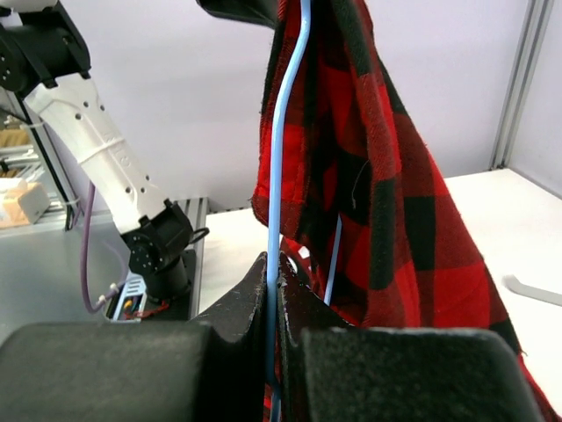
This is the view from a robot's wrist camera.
1. please estimate depth for the surface at column 483, row 156
(in millimetres) Reply in plain English.
Roughly 858 mm from the viewpoint.
2. For this image, determine the depth of the surface at column 450, row 91. (in millimetres) Reply in plain English.
Estimated at 759 mm.
3. Depth order question: does the surface at column 472, row 385 come after the surface at column 18, row 182 going away from the camera? Return a boolean.
False
4. I want to know how far the surface at column 411, row 15 is from the camera. (in millimetres) Reply in plain English.
Estimated at 669 mm.
5. does the surface at column 212, row 227 sit further than 1000 mm away from the lens
Return a boolean.
False
6. Camera-to-surface at column 384, row 374 range in millimetres? Reply in plain English.
I'd estimate 32 mm.
